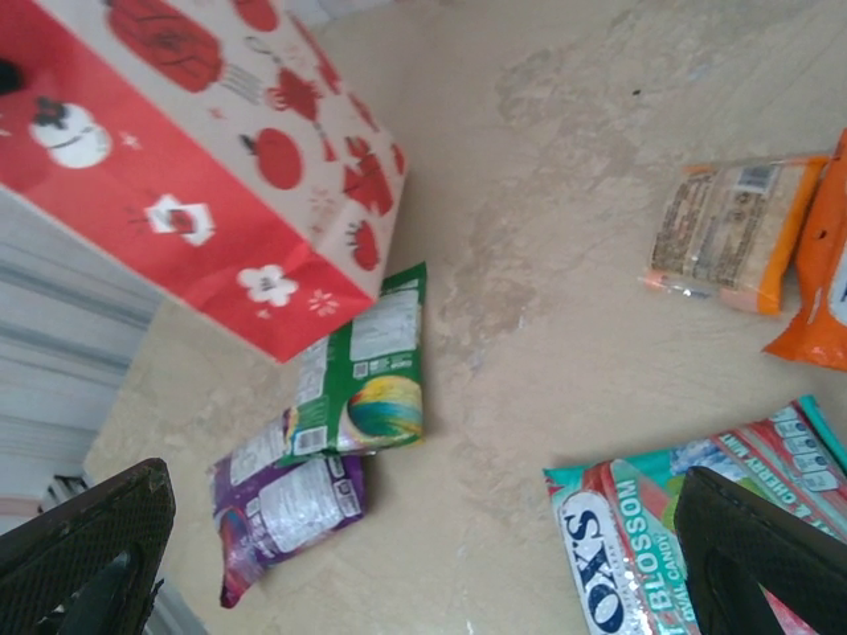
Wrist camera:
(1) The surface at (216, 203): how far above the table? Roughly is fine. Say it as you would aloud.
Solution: Nineteen centimetres
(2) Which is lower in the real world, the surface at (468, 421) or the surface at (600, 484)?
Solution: The surface at (468, 421)
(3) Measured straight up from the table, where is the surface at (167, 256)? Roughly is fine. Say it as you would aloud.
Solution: Nineteen centimetres
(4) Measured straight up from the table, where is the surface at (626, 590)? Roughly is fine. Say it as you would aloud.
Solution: Three centimetres
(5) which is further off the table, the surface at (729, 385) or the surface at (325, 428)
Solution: The surface at (325, 428)
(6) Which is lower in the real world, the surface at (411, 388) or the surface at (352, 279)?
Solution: The surface at (411, 388)
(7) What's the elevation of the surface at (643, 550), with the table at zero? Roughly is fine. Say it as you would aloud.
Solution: Three centimetres
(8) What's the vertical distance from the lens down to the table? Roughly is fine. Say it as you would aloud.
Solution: Thirty-two centimetres
